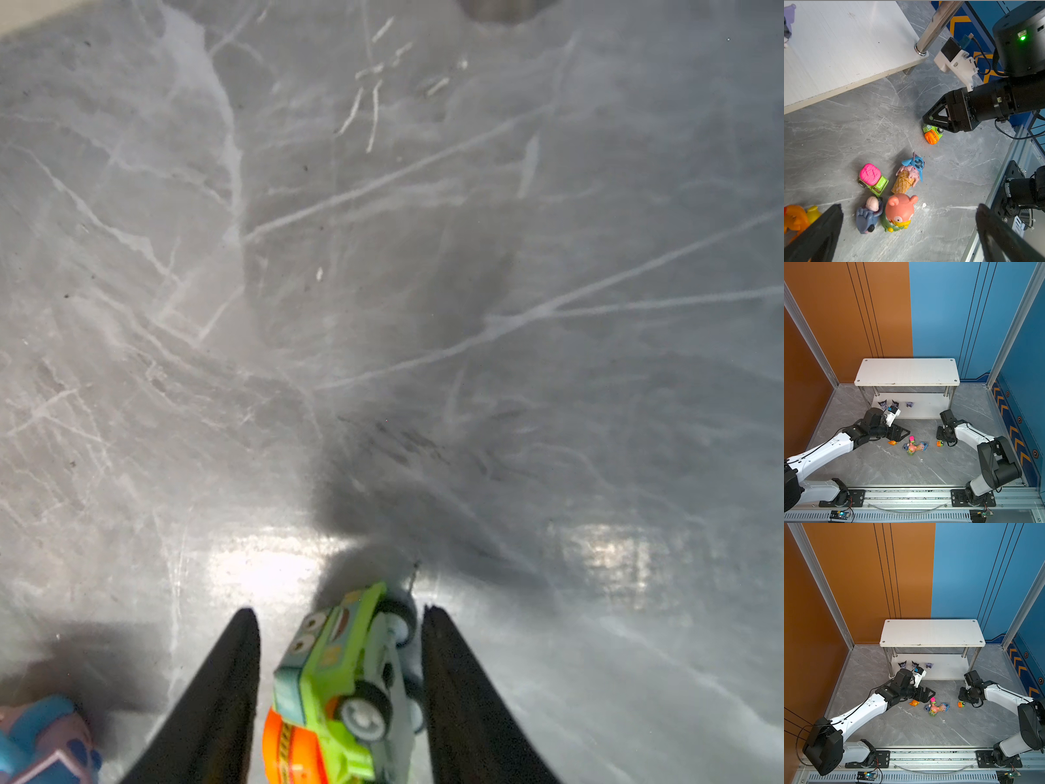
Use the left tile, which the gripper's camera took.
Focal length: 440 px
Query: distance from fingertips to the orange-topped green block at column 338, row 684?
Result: 0.9 centimetres.
